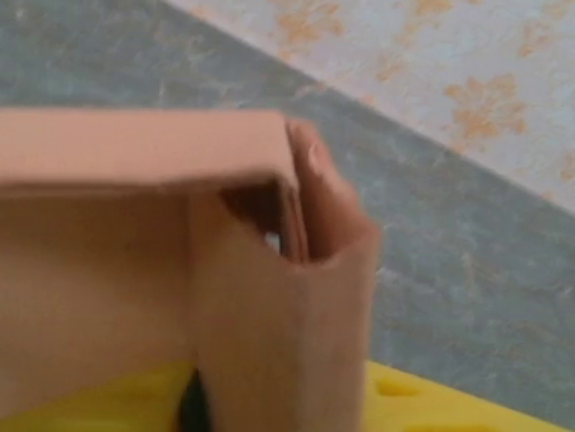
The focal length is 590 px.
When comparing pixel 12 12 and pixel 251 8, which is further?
pixel 251 8

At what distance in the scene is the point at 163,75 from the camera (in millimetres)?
355

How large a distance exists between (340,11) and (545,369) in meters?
0.25

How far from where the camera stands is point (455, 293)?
0.32 meters

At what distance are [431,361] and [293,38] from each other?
24.7cm

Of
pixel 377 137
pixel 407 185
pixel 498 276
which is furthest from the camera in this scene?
pixel 377 137

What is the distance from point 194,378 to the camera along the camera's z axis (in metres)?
0.09

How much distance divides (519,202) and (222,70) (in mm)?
219

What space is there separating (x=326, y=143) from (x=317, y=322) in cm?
31.7

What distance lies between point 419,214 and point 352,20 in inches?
5.66

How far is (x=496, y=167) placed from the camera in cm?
42.6

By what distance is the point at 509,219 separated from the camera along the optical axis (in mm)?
387

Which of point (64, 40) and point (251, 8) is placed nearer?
point (64, 40)

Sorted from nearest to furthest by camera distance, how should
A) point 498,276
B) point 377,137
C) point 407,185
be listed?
point 498,276
point 407,185
point 377,137

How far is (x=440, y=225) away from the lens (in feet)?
1.17

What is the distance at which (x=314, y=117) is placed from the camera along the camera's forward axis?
15.09 inches

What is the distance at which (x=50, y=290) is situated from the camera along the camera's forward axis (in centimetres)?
12.0

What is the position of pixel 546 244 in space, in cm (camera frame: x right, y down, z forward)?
(16.4, 1.8, 38.2)

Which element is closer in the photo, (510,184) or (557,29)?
(557,29)

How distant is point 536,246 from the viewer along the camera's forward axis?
0.38 meters

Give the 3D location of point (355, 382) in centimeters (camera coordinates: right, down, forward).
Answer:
(0.7, 1.7, 6.2)

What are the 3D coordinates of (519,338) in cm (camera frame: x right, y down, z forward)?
(11.8, 6.2, 31.2)
